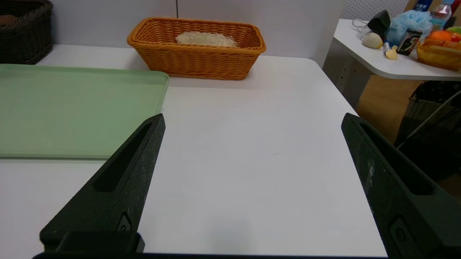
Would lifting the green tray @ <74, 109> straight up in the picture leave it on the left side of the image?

yes

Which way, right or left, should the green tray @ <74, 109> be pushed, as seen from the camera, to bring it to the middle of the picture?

right

